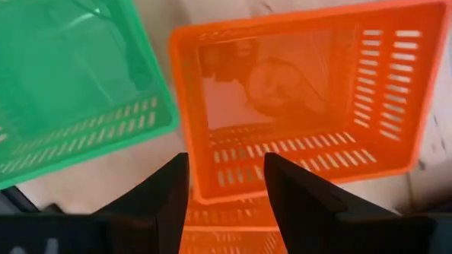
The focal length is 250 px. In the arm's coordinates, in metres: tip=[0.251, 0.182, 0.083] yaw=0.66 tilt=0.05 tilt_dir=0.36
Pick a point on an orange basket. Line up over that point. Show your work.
Orange basket: pixel (300, 95)
Spot straight below the gripper: (214, 99)
Error right in the image ~ 0.069 m
Error up in the image ~ 0.003 m
Image right, in the arm's axes = (cos(yaw), sin(yaw)) = (cos(0.66), sin(0.66)) = (0.790, 0.613)
Image up, in the arm's axes = (-sin(yaw), cos(yaw)) = (-0.613, 0.790)
Move = error right * image right + error up * image up = 0.069 * (0.790, 0.613) + 0.003 * (-0.613, 0.790) = (0.053, 0.045) m
Goal = tip + move = (0.251, 0.182) + (0.053, 0.045) = (0.304, 0.227) m
Distance to move = sqrt(0.053**2 + 0.045**2) = 0.070 m
Lined up already (within 0.02 m)? 0.070 >= 0.02, so no
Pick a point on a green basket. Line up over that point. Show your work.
Green basket: pixel (49, 80)
Spot straight below the gripper: (214, 99)
Error right in the image ~ -0.123 m
Error up in the image ~ 0.018 m
Image right, in the arm's axes = (cos(yaw), sin(yaw)) = (cos(0.66), sin(0.66)) = (0.790, 0.613)
Image up, in the arm's axes = (-sin(yaw), cos(yaw)) = (-0.613, 0.790)
Move = error right * image right + error up * image up = -0.123 * (0.790, 0.613) + 0.018 * (-0.613, 0.790) = (-0.108, -0.061) m
Goal = tip + move = (0.251, 0.182) + (-0.108, -0.061) = (0.143, 0.121) m
Distance to move = sqrt((-0.108)**2 + (-0.061)**2) = 0.124 m
Lined up already (within 0.02 m)? 0.124 >= 0.02, so no
